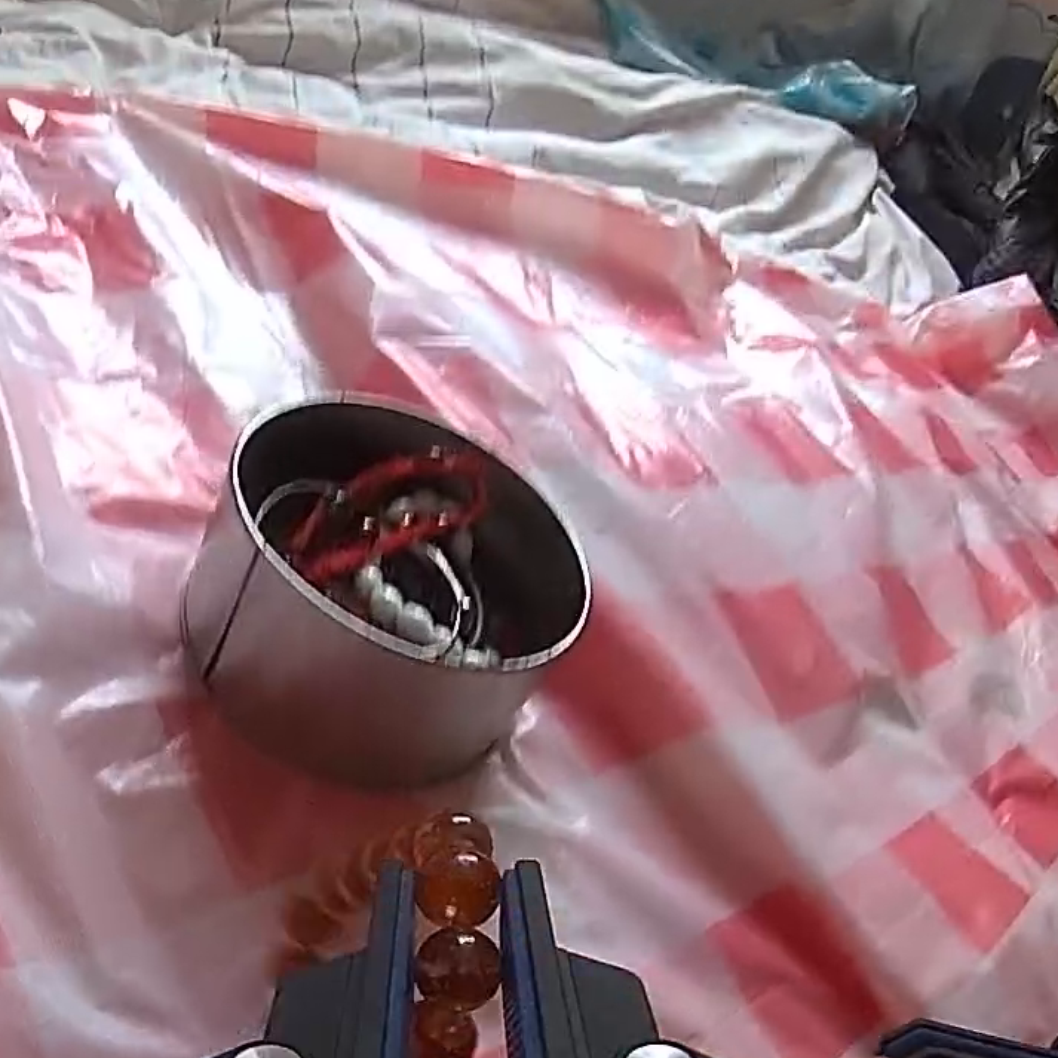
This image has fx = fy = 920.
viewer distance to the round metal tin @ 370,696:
20.1 cm
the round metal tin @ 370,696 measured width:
8.4 cm
